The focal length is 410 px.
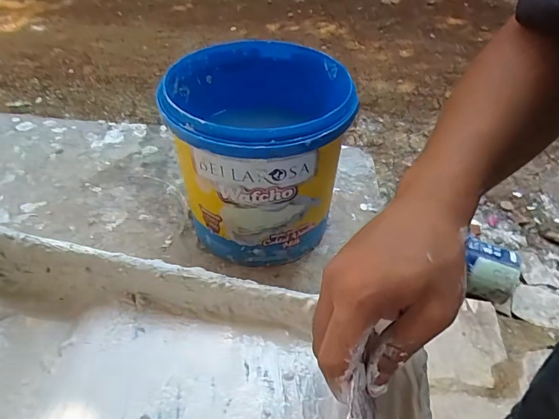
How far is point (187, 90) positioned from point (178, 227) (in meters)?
0.143

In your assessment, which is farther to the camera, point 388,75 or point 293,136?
point 388,75

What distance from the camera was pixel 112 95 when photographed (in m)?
1.894

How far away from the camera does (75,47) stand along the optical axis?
2.249 metres

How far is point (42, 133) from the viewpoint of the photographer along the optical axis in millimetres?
555

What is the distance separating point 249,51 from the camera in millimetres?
401

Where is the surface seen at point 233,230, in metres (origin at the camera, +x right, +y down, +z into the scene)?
(-0.042, 0.019, 0.366)

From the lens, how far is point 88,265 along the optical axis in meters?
0.314

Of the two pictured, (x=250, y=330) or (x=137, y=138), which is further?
(x=137, y=138)

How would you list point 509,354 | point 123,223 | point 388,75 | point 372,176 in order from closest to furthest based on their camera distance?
1. point 123,223
2. point 372,176
3. point 509,354
4. point 388,75

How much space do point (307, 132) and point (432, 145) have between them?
0.086m

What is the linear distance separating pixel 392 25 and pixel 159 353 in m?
2.560

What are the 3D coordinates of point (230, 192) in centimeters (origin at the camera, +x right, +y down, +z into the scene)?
(-4.0, -1.4, 33.3)

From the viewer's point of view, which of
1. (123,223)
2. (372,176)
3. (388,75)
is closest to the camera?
(123,223)

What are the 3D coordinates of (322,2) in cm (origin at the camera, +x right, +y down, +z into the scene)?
(28.0, -135.5, 265.9)

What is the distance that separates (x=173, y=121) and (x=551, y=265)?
1322 mm

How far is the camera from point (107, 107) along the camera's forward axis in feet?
6.102

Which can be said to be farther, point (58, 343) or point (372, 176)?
point (372, 176)

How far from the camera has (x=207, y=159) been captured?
0.315 meters

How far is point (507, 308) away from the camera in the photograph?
1.108m

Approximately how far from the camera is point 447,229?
21.7 cm

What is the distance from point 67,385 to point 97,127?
1.247ft
